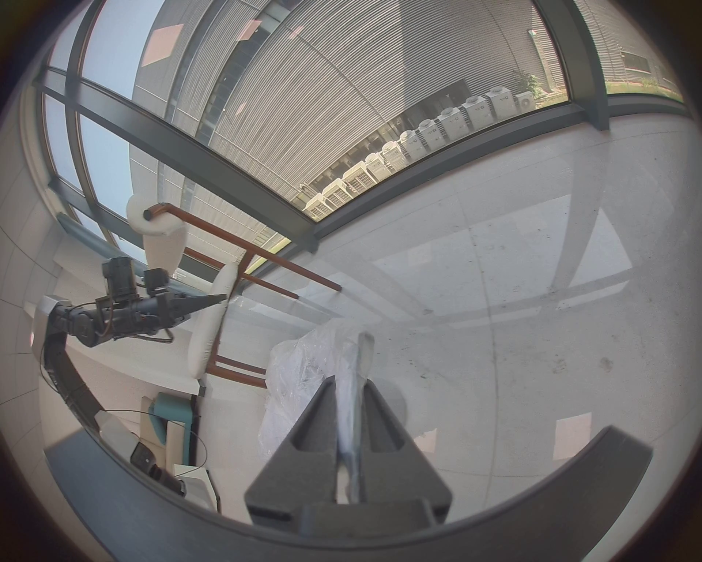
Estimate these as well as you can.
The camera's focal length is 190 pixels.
Prompt: Which one is less deep in the scene, the point at (407, 169) or the point at (430, 338)? Answer in a sentence.
Response: The nearer to the camera, of the point at (407, 169) and the point at (430, 338), is the point at (430, 338).

Prompt: How far off is the point at (407, 169) from the point at (406, 406)? Answer in a sentence.
Response: The vector from the point at (406, 406) to the point at (407, 169) has a length of 76.9 centimetres.

Prompt: The point at (372, 306) or the point at (406, 406), which one's closer? Answer in a sentence.
Response: Of the point at (406, 406) and the point at (372, 306), the lower depth value goes to the point at (406, 406).

Prompt: What's the range from the camera to the point at (512, 382)? Answer in a sentence.
Response: The distance between the camera and the point at (512, 382) comes out to 27.3 centimetres.

Prompt: Please tell me the depth of the point at (385, 270) as seen from the camera. Answer in a sentence.
Response: The camera is separated from the point at (385, 270) by 62.1 centimetres.

Prompt: distance the point at (385, 270) and the point at (384, 334)
Answer in a sentence.
Response: The straight-line distance between the point at (385, 270) and the point at (384, 334) is 21.1 centimetres.

Prompt: Quick one: depth of the point at (384, 334)? Tell me briefly.
Response: The point at (384, 334) sits 53.7 centimetres from the camera.

